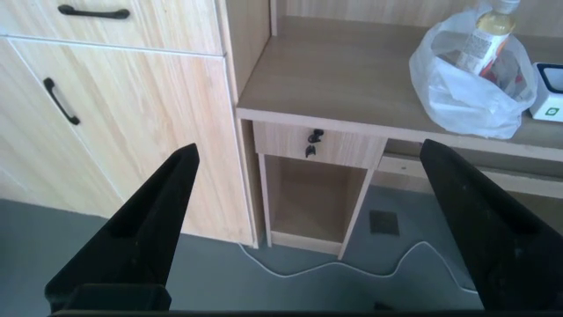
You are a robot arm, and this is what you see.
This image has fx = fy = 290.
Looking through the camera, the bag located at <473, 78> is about 18.8 inches away.
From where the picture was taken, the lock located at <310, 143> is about 24.6 inches away.
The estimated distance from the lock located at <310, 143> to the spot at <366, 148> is 4.7 inches.
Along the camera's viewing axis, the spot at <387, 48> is 28.7 inches out.
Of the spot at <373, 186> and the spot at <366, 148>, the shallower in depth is the spot at <366, 148>.
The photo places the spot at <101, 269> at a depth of 2.8 inches.
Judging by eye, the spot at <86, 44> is 20.7 inches from the camera.
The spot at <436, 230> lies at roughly 44.1 inches from the camera.
